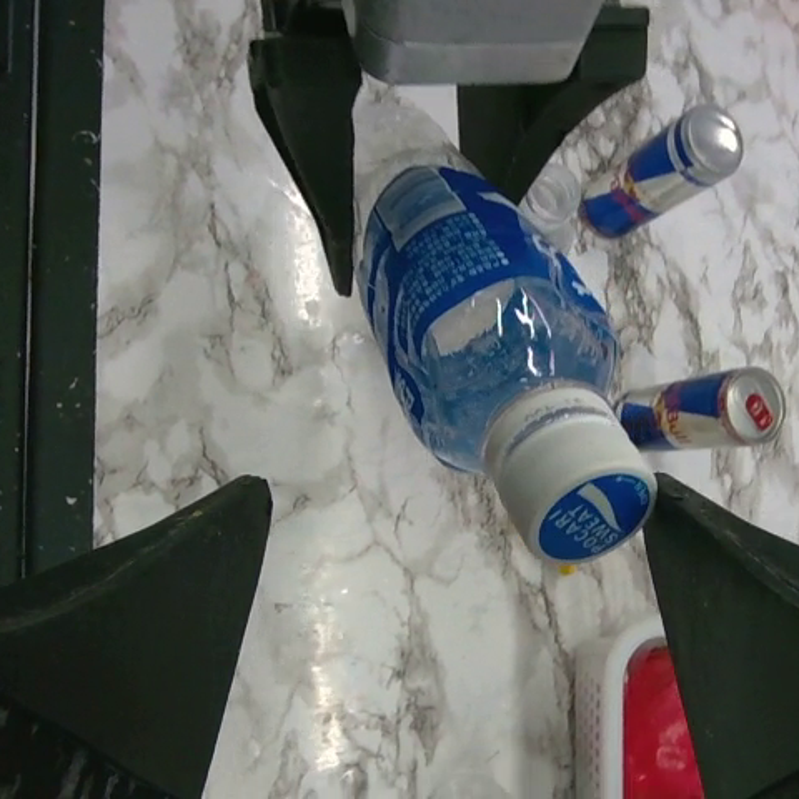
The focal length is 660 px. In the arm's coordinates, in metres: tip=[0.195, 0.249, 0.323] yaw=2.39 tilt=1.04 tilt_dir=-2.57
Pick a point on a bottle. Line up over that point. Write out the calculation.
Bottle: pixel (498, 345)
Where the gripper would land: (452, 489)
Error right in the picture ~ 0.005 m
Error up in the picture ~ 0.031 m
Picture right, in the arm's axes = (cos(yaw), sin(yaw)) = (cos(2.39), sin(2.39)) = (-0.731, 0.683)
Picture up, in the arm's axes = (-sin(yaw), cos(yaw)) = (-0.683, -0.731)
Move = error right * picture right + error up * picture up = 0.005 * (-0.731, 0.683) + 0.031 * (-0.683, -0.731) = (-0.025, -0.019) m
New position = tip + move = (0.195, 0.249) + (-0.025, -0.019) = (0.170, 0.230) m
Distance to move = sqrt((-0.025)**2 + (-0.019)**2) = 0.031 m
Already lined up (within 0.02 m)? 0.031 >= 0.02, so no
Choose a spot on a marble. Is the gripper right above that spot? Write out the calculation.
Marble: pixel (405, 665)
Where the gripper would land: (452, 489)
Error right in the picture ~ 0.077 m, after correcting for the viewing angle (in raw pixels, the point is left of the landing spot)
Error up in the picture ~ -0.126 m
Picture right, in the arm's axes = (cos(yaw), sin(yaw)) = (cos(2.39), sin(2.39)) = (-0.731, 0.683)
Picture up, in the arm's axes = (-sin(yaw), cos(yaw)) = (-0.683, -0.731)
Move = error right * picture right + error up * picture up = 0.077 * (-0.731, 0.683) + (-0.126) * (-0.683, -0.731) = (0.030, 0.145) m
New position = tip + move = (0.195, 0.249) + (0.030, 0.145) = (0.225, 0.394) m
Distance to move = sqrt(0.030**2 + 0.145**2) = 0.148 m
Lined up (within 0.02 m)? 0.148 >= 0.02, so no
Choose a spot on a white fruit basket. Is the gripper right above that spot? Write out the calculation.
White fruit basket: pixel (643, 633)
Where the gripper would land: (452, 489)
Error right in the picture ~ 0.202 m
Error up in the picture ~ -0.096 m
Picture right, in the arm's axes = (cos(yaw), sin(yaw)) = (cos(2.39), sin(2.39)) = (-0.731, 0.683)
Picture up, in the arm's axes = (-sin(yaw), cos(yaw)) = (-0.683, -0.731)
Move = error right * picture right + error up * picture up = 0.202 * (-0.731, 0.683) + (-0.096) * (-0.683, -0.731) = (-0.082, 0.208) m
New position = tip + move = (0.195, 0.249) + (-0.082, 0.208) = (0.113, 0.457) m
Distance to move = sqrt((-0.082)**2 + 0.208**2) = 0.224 m
Lined up (within 0.02 m)? 0.224 >= 0.02, so no
